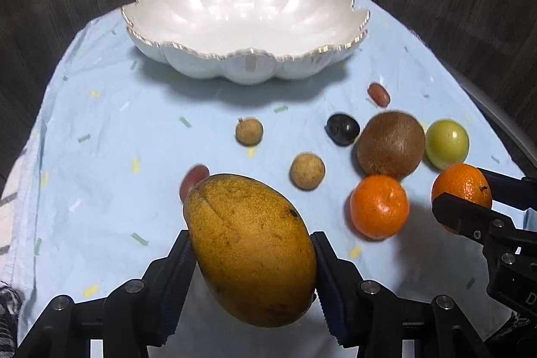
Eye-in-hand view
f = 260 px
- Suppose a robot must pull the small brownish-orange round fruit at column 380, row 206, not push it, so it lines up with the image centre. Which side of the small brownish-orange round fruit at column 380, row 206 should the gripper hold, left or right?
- Left
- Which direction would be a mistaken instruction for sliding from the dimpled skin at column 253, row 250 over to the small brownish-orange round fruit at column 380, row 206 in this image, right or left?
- Left
